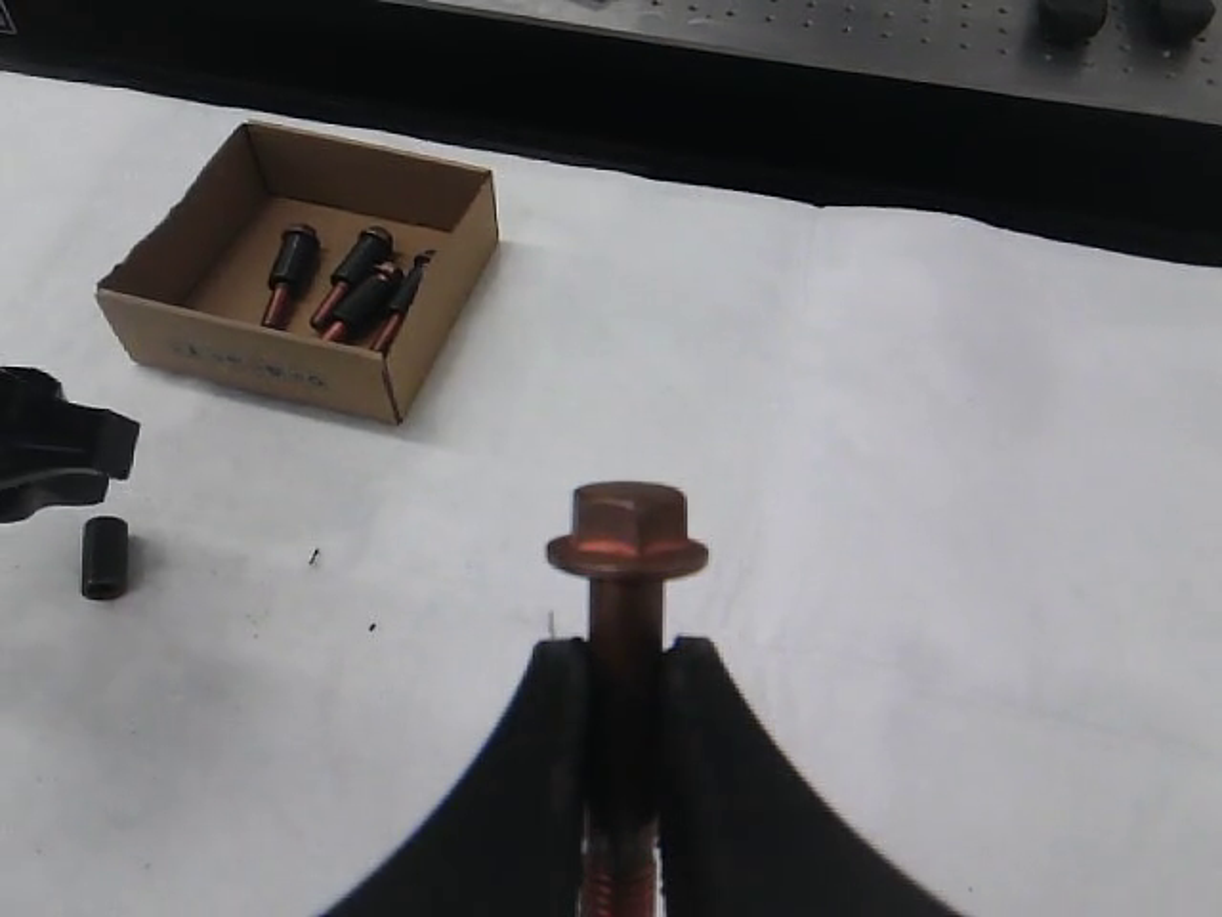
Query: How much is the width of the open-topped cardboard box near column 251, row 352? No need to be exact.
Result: Somewhere near 17 cm.
